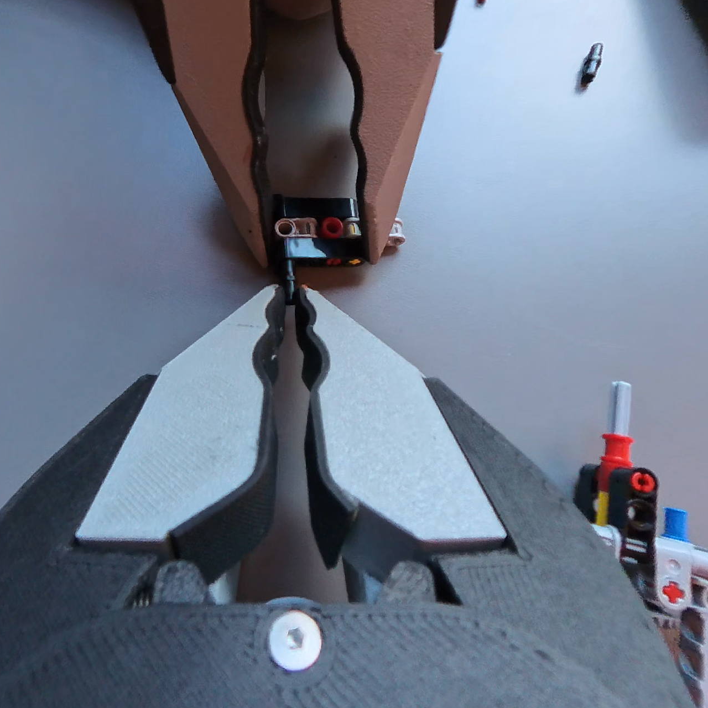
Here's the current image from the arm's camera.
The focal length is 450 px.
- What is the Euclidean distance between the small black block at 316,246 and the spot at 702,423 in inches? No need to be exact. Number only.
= 5
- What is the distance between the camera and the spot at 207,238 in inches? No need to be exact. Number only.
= 6
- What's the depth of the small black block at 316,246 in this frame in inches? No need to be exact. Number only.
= 6
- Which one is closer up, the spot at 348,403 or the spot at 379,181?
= spot at 348,403
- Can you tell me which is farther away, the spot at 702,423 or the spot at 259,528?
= spot at 702,423
